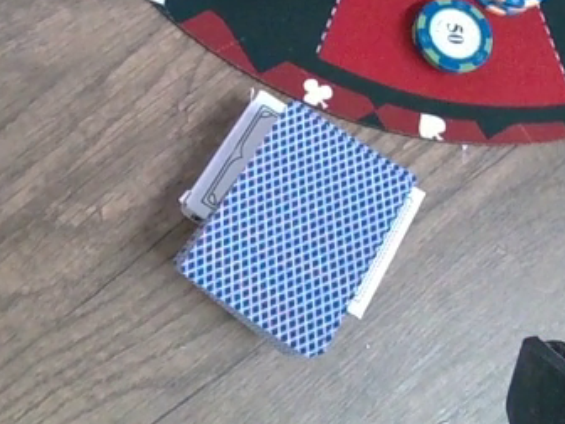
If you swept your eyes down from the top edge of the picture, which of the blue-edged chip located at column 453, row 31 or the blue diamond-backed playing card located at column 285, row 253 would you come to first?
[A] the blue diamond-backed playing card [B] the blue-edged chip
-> [B]
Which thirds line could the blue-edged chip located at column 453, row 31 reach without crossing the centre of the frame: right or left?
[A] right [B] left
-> [A]
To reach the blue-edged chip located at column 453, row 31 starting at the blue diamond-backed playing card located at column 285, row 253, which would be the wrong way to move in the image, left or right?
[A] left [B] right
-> [A]
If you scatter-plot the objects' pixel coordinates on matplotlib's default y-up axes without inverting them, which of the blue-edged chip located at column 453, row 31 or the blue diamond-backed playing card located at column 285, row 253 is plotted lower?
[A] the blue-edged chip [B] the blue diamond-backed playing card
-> [A]
